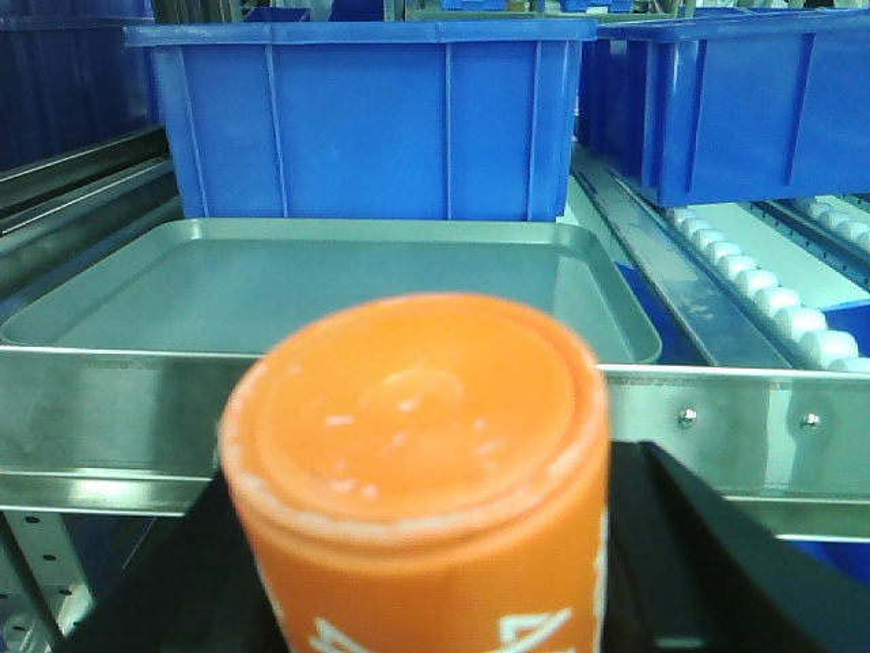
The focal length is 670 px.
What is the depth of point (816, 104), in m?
0.659
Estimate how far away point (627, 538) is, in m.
0.117
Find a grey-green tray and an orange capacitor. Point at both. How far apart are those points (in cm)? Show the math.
Grey-green tray: pixel (328, 279), depth ≈ 48.4 cm
Orange capacitor: pixel (415, 464), depth ≈ 7.3 cm
Gap across the image ≈ 8.3 cm
Depth gap = 48.4 − 7.3 = 41.1 cm
Total distance = √(gap across the image² + depth gap²) = √(8.3² + 41.1²) = 41.9 cm
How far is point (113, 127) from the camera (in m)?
0.965
